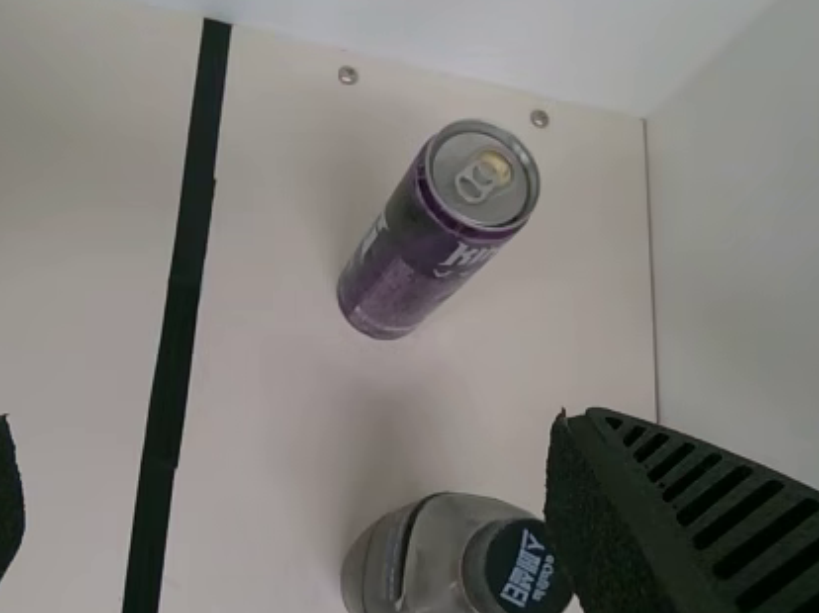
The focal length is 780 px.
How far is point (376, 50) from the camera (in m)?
0.520
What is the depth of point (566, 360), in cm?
50.2
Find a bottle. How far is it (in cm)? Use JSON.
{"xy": [454, 574], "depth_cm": 30.5}
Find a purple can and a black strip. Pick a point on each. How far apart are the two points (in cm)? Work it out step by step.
Purple can: pixel (467, 192), depth ≈ 33.6 cm
Black strip: pixel (165, 430), depth ≈ 42.8 cm
Offset in the image plane ≈ 18.6 cm
Depth offset = 42.8 - 33.6 = 9.2 cm
Distance = √(offset in the image plane² + depth offset²) = √(18.6² + 9.2²) = 20.8 cm
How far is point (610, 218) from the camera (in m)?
0.540
